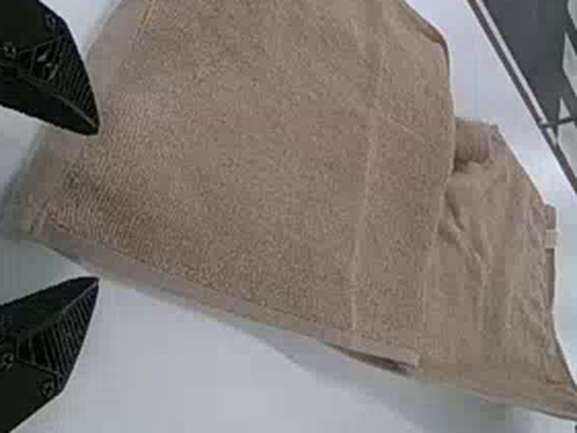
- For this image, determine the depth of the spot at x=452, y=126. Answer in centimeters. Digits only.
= 40.6
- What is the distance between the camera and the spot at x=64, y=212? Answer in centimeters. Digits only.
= 18.7
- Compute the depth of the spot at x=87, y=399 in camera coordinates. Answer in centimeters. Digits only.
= 18.9
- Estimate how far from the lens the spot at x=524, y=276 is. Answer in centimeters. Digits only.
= 52.7
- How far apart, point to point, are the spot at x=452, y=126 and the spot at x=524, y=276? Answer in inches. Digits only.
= 9.0
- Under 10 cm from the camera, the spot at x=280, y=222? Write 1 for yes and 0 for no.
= 0
